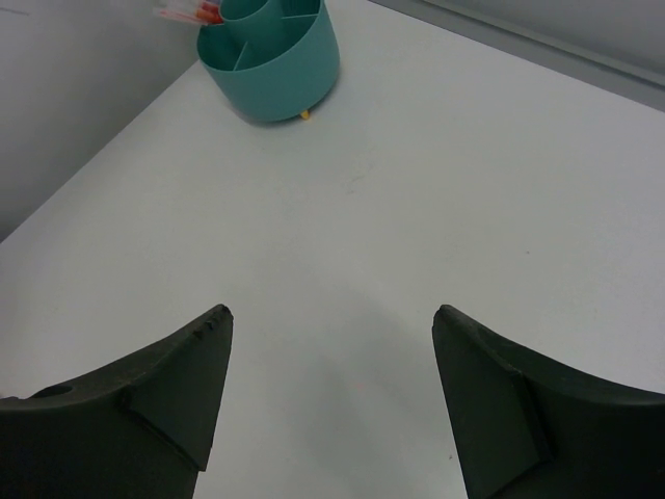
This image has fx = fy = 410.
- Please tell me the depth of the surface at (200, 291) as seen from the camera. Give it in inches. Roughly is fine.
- 17 in.
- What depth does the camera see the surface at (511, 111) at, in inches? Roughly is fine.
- 16 in.
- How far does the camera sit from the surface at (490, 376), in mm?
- 94 mm.
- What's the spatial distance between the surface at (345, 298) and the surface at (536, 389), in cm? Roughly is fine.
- 30 cm.
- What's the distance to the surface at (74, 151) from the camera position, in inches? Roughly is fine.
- 24 in.
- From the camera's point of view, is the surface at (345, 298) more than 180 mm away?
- Yes.
